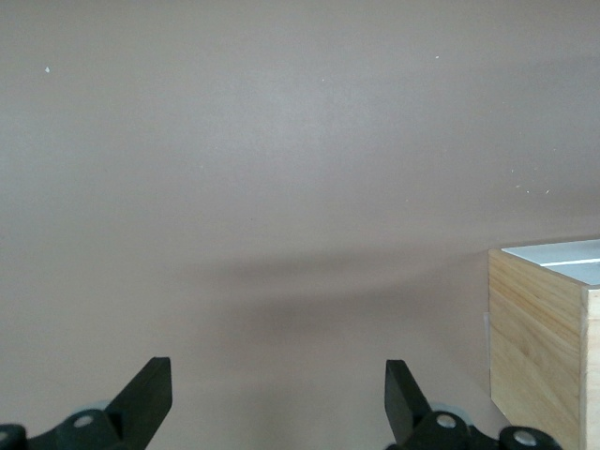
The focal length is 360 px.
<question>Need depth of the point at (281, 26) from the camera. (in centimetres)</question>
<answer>Maybe 50.4 centimetres.</answer>
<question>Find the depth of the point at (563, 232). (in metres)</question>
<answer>About 0.546 metres.</answer>
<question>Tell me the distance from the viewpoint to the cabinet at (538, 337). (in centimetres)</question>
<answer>45.1 centimetres, roughly.</answer>
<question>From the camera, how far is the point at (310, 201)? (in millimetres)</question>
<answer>The camera is 544 millimetres from the point at (310, 201).</answer>
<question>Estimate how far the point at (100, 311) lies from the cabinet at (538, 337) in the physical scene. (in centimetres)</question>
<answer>Just about 63.1 centimetres.</answer>
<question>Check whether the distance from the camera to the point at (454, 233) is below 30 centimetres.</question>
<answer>No.</answer>
